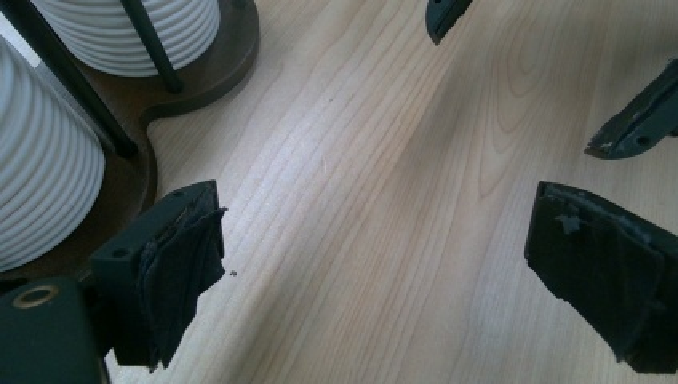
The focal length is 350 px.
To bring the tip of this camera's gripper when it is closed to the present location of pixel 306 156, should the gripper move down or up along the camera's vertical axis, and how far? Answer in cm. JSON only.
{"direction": "up", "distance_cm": 2.0}

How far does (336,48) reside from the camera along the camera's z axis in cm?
20.4

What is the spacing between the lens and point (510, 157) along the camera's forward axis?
0.192 metres

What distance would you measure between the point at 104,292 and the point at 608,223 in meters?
0.098

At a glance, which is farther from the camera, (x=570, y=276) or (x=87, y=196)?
(x=87, y=196)

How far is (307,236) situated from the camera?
0.159m

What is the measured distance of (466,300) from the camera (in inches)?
6.24

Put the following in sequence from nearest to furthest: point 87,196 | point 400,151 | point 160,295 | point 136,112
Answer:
point 160,295
point 87,196
point 136,112
point 400,151

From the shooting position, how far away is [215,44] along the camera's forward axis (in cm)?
17.8

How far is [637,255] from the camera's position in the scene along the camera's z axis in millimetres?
65

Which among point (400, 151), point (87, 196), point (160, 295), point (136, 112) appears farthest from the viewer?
point (400, 151)

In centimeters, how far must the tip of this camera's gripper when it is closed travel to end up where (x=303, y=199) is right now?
6.1

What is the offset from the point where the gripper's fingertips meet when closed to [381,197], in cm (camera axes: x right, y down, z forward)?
(1.1, 0.1, 6.0)

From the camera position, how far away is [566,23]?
0.797 feet

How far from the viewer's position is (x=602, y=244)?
0.239 feet

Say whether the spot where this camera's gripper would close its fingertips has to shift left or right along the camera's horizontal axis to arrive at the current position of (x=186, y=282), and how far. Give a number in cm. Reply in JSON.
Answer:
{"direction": "left", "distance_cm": 4.4}

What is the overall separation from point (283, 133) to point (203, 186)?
94 millimetres

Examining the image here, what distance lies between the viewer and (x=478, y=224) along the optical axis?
17.4 centimetres

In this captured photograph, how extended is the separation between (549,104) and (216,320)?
0.219 metres

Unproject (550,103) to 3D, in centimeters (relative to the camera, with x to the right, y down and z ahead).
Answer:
(13.0, -5.5, 21.2)

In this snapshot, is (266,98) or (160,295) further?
(266,98)

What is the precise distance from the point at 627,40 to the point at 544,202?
246 mm

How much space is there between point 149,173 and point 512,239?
0.174 meters

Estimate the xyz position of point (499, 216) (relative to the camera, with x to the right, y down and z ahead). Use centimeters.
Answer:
(8.2, 1.3, 17.7)

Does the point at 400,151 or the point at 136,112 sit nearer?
the point at 136,112

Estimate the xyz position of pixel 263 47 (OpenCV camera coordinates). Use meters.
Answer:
(-0.043, -0.083, 0.197)

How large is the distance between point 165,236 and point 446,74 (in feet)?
0.619
